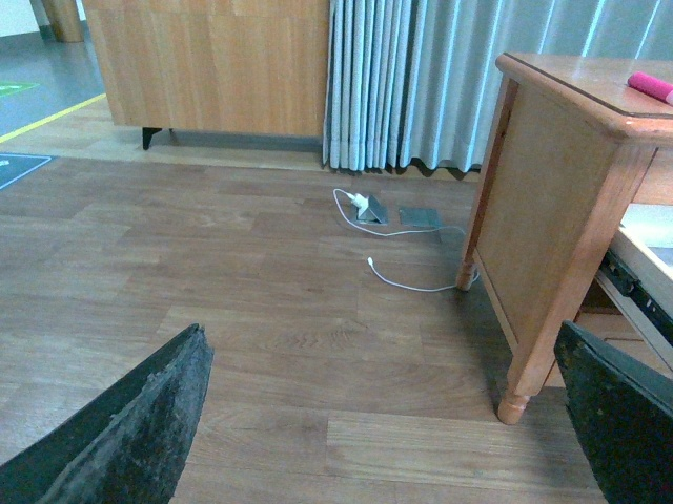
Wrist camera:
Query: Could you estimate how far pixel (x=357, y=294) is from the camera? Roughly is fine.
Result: Looks like 0.99 m.
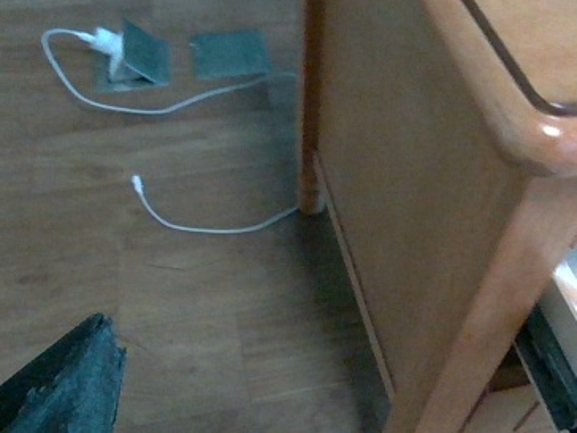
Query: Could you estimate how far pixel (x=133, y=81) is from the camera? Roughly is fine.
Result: Looks like 1.02 m.
